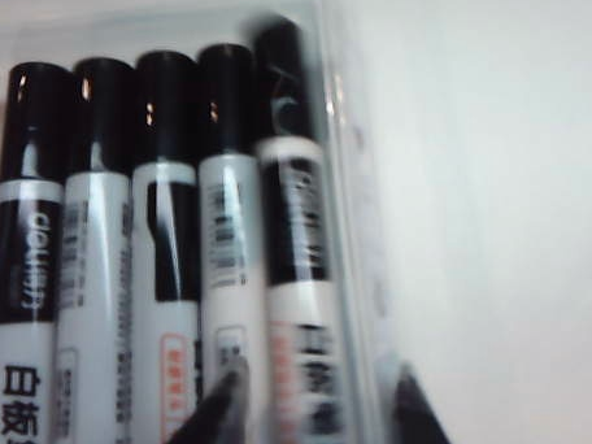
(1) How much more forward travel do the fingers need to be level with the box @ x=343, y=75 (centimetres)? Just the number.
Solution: 9.1
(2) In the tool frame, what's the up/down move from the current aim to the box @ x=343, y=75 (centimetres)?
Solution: up: 1.9
